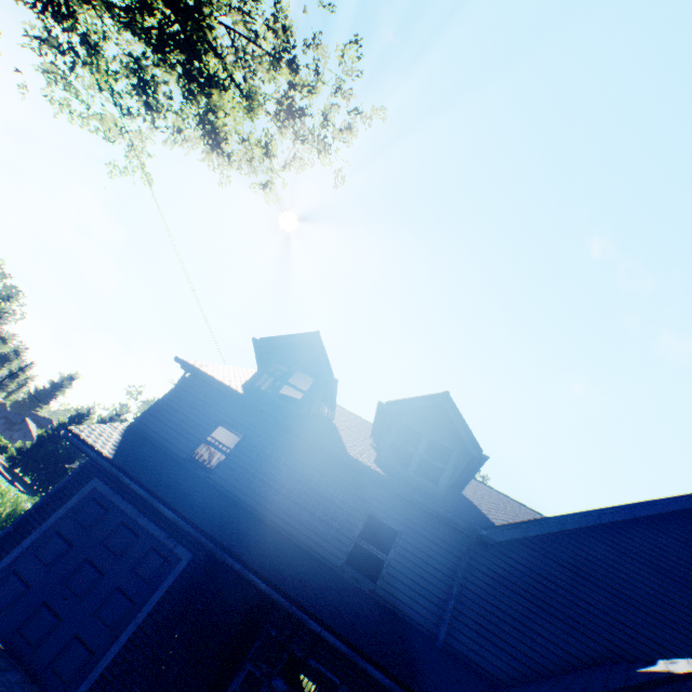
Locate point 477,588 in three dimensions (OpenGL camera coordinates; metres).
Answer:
(3.03, -5.60, -7.98)

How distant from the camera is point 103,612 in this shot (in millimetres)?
7277

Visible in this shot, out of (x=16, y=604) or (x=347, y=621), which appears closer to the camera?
(x=347, y=621)

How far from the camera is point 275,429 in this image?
1038cm

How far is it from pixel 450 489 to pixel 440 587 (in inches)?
142

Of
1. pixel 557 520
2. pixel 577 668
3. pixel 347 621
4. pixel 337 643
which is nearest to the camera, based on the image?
pixel 337 643

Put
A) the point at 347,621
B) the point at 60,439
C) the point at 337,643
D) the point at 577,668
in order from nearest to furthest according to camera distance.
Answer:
the point at 337,643
the point at 347,621
the point at 577,668
the point at 60,439

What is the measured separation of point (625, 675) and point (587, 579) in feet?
10.3

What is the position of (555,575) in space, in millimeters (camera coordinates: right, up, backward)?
(4993, -5484, -8258)

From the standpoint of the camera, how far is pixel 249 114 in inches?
467

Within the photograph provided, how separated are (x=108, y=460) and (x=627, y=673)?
1082 centimetres

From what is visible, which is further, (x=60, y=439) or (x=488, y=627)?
(x=60, y=439)

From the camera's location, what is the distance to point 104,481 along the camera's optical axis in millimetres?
9031

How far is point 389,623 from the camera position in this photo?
23.5ft

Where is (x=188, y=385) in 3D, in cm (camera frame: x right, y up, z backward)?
(-512, -128, -1126)

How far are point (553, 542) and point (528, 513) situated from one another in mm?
5033

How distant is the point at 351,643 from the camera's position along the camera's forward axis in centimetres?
621

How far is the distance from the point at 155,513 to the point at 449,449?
8513 mm

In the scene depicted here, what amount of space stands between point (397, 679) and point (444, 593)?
2.37 m

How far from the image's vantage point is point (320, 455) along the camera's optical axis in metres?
9.92

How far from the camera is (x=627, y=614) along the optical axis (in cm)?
783

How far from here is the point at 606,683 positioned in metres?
5.12
